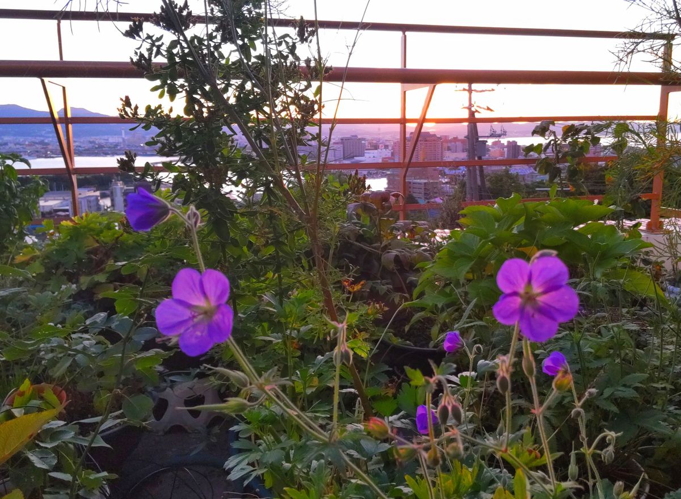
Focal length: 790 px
Next, the distance between point (247,310) and the black plastic pot at (406,356). (Unit: centimetres)

63

Next, the distance between point (101,231) and point (424,75). (Unit: centimetres)

170

camera distance: point (247,310) less than point (537,318)? Yes or no?

no

Okay, the black plastic pot at (406,356) versus point (101,231): which one's closer to the camera?

black plastic pot at (406,356)

What is the distance between the camera and point (424,75)? (Unit: centimetres)

386

